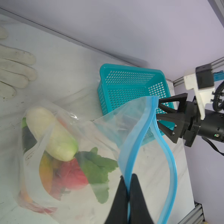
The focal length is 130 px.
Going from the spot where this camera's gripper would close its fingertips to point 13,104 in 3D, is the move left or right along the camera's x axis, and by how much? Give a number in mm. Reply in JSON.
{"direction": "left", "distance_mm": 252}

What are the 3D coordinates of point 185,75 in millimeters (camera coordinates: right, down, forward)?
(134, -62, 213)

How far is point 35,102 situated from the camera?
0.37 meters

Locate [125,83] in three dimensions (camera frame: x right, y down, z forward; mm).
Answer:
(61, -114, 531)

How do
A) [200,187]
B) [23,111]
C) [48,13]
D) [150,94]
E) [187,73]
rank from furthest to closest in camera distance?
[200,187]
[150,94]
[48,13]
[23,111]
[187,73]

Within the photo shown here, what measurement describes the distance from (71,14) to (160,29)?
0.30 metres

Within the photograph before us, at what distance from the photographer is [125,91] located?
1.815 ft

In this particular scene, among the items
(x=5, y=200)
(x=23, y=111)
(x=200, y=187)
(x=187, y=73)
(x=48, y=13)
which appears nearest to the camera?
(x=187, y=73)

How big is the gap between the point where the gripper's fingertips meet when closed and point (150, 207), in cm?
52.4

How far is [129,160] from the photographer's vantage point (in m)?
0.07

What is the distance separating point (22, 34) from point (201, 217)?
1.11 metres

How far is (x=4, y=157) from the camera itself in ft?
1.05

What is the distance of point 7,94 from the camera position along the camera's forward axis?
1.137 feet

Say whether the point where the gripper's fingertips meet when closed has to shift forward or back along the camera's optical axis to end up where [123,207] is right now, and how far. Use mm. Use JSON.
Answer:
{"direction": "back", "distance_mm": 29}

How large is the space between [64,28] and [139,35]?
26.3cm

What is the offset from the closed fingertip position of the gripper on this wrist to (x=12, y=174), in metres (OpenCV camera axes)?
(-0.233, 0.082, 0.227)

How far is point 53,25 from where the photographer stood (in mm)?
446

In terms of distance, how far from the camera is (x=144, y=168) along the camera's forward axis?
0.52 meters

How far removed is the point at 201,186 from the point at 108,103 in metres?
0.76

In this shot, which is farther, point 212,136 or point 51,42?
point 51,42

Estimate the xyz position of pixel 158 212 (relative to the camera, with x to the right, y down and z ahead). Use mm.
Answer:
(194, 390, 506)

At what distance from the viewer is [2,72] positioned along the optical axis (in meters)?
0.35

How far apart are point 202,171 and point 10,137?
88.2 cm

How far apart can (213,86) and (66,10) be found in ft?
1.45

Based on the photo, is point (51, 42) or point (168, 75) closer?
point (51, 42)

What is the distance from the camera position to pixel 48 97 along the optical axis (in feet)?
1.29

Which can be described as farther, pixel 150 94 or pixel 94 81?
pixel 150 94
